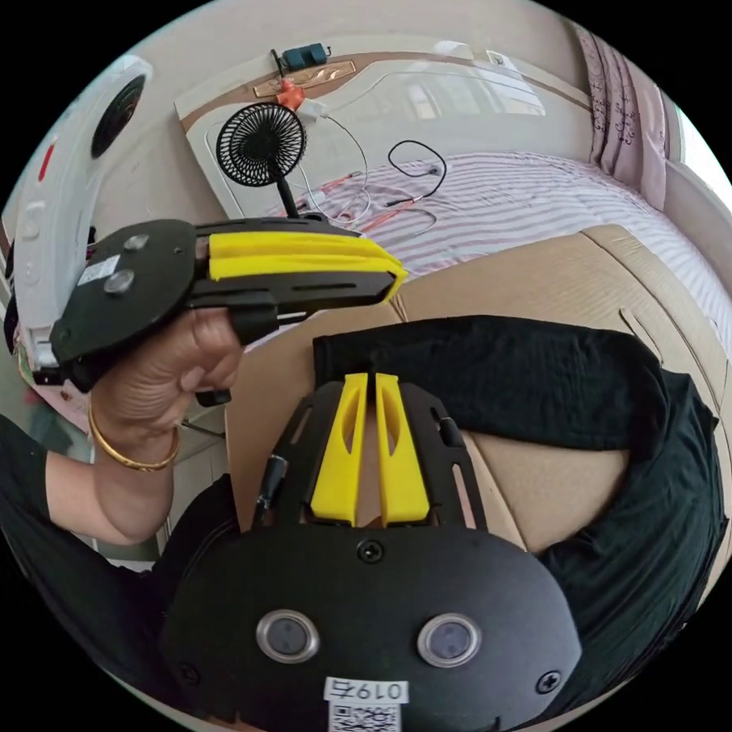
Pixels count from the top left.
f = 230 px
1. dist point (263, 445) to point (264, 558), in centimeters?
26 cm
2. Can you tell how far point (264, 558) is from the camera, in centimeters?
4 cm
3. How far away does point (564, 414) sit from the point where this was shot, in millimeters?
188 mm
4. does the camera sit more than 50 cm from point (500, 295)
no
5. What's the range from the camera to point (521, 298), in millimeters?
290 mm
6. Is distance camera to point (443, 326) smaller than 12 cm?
no
